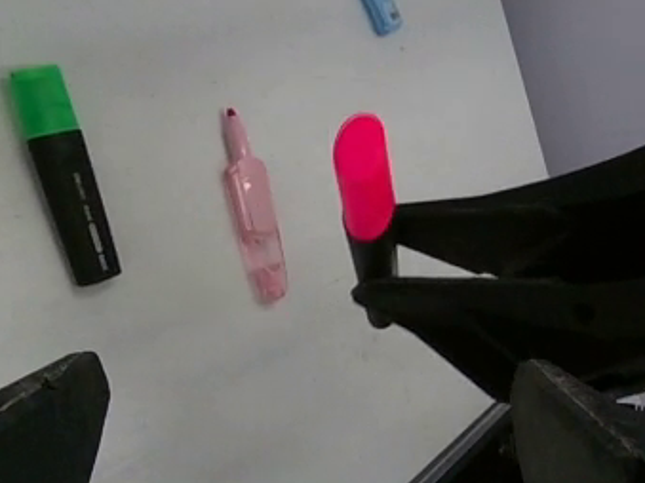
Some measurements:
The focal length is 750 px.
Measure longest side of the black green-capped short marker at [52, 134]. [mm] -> A ruler laid along the black green-capped short marker at [52, 134] would read about 103 mm.
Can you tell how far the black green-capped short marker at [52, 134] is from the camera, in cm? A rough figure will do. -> Relative to the camera, the black green-capped short marker at [52, 134] sits at a depth of 35 cm.
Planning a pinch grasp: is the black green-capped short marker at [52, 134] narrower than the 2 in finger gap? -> yep
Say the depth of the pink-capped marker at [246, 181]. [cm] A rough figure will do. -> The z-distance from the camera to the pink-capped marker at [246, 181] is 44 cm.
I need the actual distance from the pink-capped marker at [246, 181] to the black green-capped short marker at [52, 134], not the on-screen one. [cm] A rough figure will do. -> The direct distance between the pink-capped marker at [246, 181] and the black green-capped short marker at [52, 134] works out to 12 cm.
